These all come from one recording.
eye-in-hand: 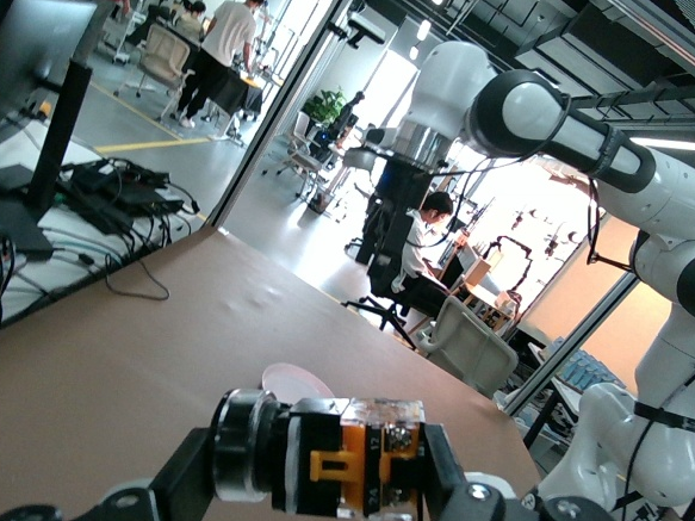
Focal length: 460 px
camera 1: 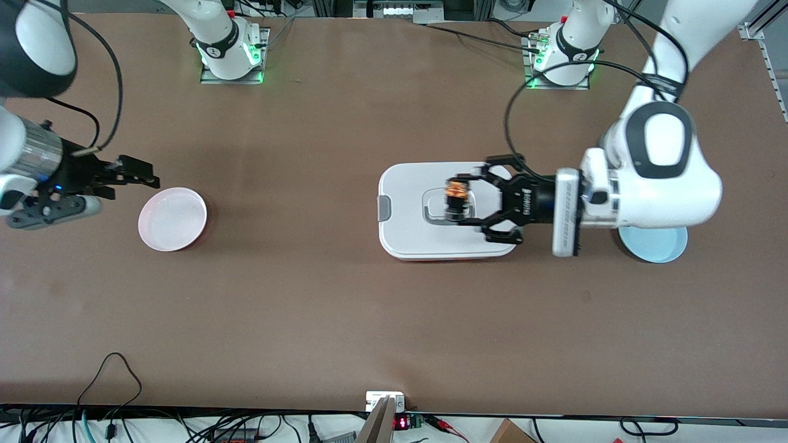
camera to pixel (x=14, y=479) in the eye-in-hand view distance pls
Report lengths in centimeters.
53 cm.
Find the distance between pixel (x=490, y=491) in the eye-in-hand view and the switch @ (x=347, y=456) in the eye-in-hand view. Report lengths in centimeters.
4 cm.
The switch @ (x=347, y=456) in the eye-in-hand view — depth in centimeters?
13 cm.
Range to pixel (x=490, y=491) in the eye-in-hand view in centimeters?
11 cm.
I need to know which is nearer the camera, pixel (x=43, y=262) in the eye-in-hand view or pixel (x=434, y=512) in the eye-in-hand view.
Pixel (x=434, y=512) in the eye-in-hand view.
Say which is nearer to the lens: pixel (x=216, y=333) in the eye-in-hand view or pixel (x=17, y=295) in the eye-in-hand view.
Pixel (x=17, y=295) in the eye-in-hand view.
